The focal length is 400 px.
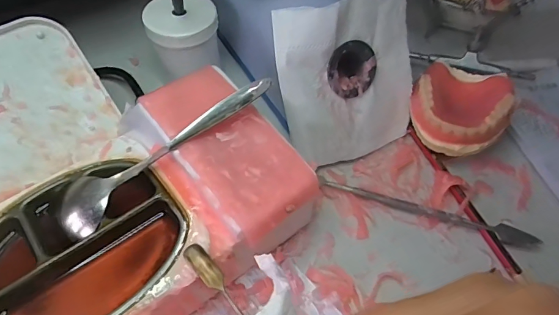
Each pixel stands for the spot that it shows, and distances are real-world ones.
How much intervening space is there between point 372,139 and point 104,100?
197mm

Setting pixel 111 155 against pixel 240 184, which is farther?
pixel 111 155

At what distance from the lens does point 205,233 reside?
220 millimetres

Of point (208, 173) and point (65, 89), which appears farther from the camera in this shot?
point (65, 89)

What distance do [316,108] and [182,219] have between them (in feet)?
0.387

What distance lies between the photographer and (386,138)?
31.5cm

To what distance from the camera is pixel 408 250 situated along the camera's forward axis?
0.276 metres

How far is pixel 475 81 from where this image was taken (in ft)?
1.030

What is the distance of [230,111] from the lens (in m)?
0.237

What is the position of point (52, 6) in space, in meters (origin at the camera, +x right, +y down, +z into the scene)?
(-0.241, -0.161, 0.429)

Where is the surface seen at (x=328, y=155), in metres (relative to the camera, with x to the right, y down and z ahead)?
(0.036, -0.002, 0.297)

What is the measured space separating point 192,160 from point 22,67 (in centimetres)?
13.9

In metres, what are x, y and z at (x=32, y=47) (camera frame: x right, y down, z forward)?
(-0.165, -0.073, 0.269)

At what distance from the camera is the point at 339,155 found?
30.2cm

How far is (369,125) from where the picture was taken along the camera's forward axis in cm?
30.5

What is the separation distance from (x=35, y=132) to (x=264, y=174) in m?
0.159

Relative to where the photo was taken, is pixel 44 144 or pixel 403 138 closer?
pixel 44 144

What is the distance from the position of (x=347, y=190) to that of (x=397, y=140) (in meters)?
0.065

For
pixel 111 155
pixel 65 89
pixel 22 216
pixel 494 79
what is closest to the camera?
pixel 22 216

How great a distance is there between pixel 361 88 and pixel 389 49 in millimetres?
34

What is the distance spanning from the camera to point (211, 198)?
0.224 m

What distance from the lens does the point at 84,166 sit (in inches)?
9.69

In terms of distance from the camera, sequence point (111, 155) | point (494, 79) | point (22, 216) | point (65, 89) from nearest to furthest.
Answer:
point (22, 216), point (111, 155), point (65, 89), point (494, 79)
